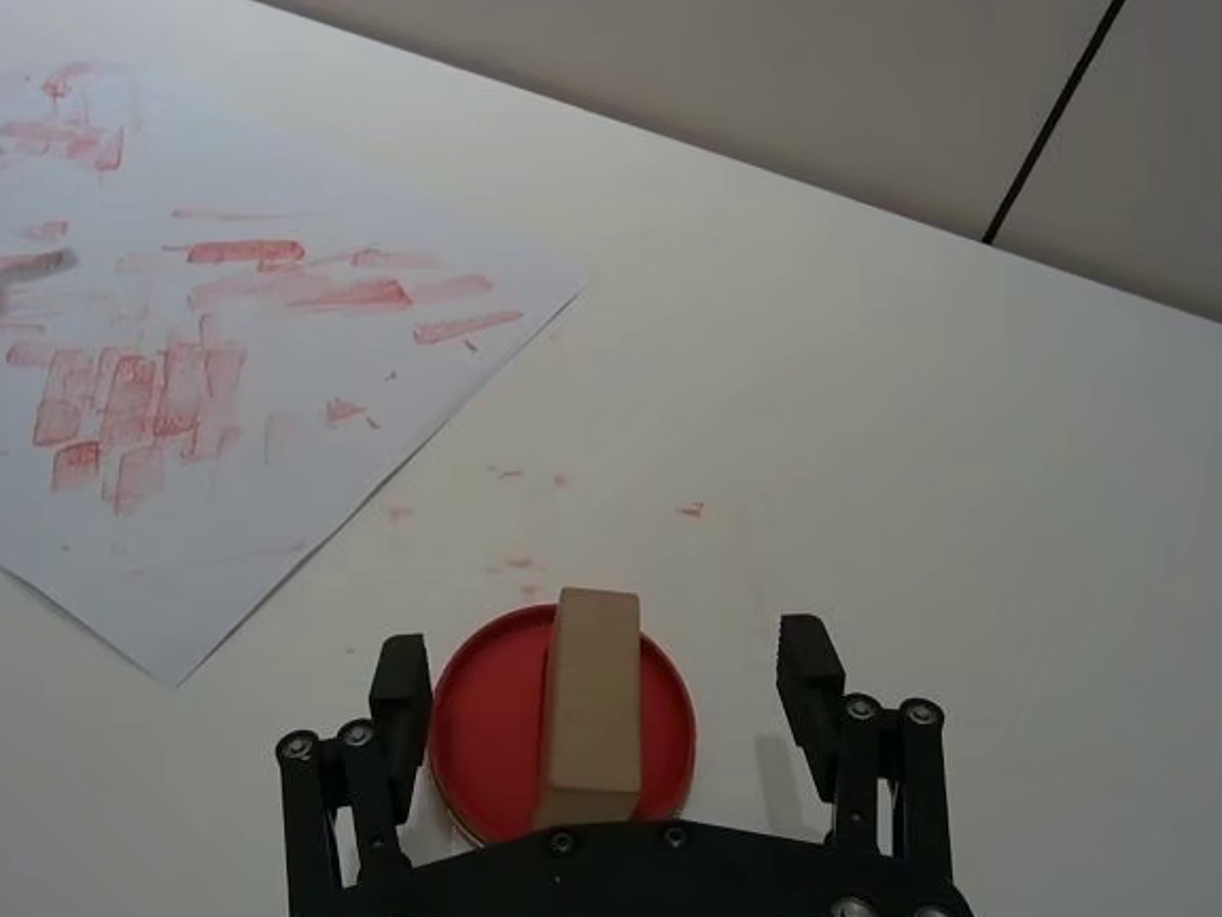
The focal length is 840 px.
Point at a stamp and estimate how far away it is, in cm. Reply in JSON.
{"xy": [595, 710], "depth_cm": 16.4}
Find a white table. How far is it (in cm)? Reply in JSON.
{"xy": [902, 414], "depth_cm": 30.3}
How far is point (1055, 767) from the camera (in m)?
0.215
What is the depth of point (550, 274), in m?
0.335
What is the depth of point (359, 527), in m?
0.240
